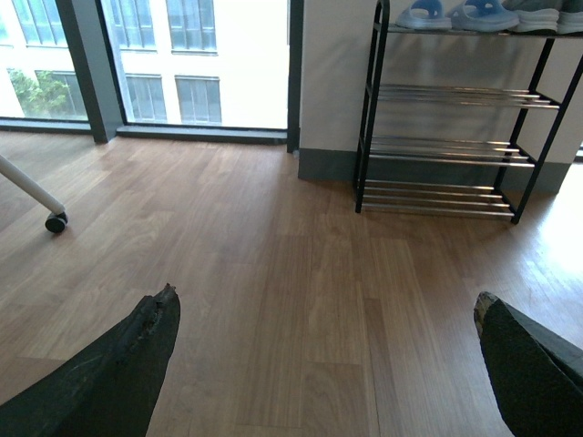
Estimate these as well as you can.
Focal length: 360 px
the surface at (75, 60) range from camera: 145.4 centimeters
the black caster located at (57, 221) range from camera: 101.0 centimeters
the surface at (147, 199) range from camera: 117.9 centimeters
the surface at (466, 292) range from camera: 82.3 centimeters
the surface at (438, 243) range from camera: 97.7 centimeters
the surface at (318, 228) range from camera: 103.6 centimeters
